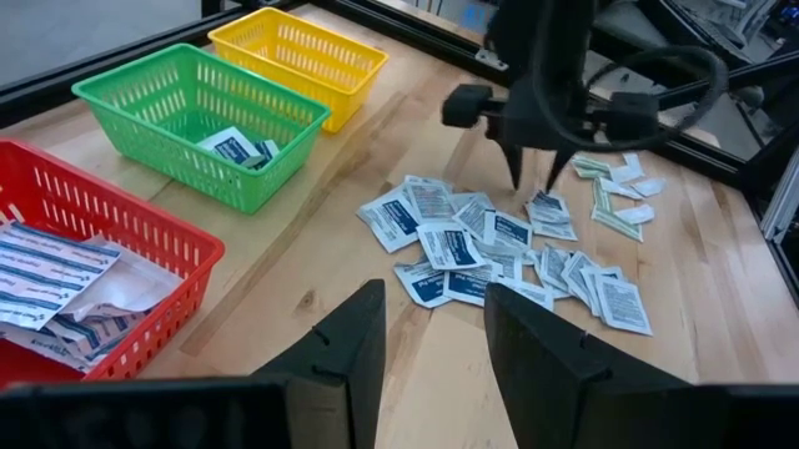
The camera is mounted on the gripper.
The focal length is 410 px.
- Tool frame: the yellow basket located at 326,66's up/down offset from the tool axis?
A: up: 7.2 cm
B: down: 7.2 cm
- A: up: 7.2 cm
- left or right of the jaws: the yellow basket located at 326,66
A: right
B: left
- B: left
- Which way is the striped white-and-blue packet located at 51,266 from the fingertips, left or right, and how far?
A: right: 20.3 cm
B: left: 20.3 cm
- B: left: 20.3 cm
- What left-right shift would put the TCP in line with the red basket located at 56,198?
A: left: 22.5 cm
B: right: 22.5 cm
- A: left: 22.5 cm
- How much does the wrist need to advance for the fingertips to be even with the striped white-and-blue packet located at 51,266?
A: 10.1 cm
B: 20.7 cm
C: 42.2 cm
D: 86.0 cm
- A: 10.1 cm
- Would a 20 cm advance of the TCP along its approach vector fall short of the red basket located at 56,198?
A: Yes
B: No
- B: No
- would 20 cm of forward travel leave the gripper short of the yellow basket located at 326,66
A: Yes
B: No
- A: Yes
